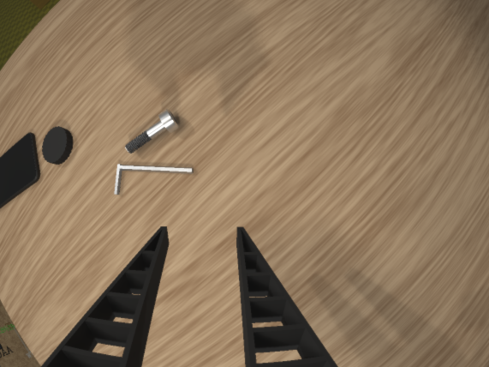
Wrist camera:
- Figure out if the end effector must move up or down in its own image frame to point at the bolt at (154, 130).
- Up
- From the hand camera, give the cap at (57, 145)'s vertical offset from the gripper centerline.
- Up by 1.0 cm
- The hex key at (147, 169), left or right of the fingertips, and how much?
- Left by 6.4 cm
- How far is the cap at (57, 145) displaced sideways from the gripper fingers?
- Left by 19.0 cm
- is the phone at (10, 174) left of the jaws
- Yep
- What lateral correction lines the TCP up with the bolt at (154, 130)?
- Left by 5.5 cm
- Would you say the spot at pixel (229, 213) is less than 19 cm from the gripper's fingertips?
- Yep
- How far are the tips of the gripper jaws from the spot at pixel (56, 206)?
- 24.5 cm
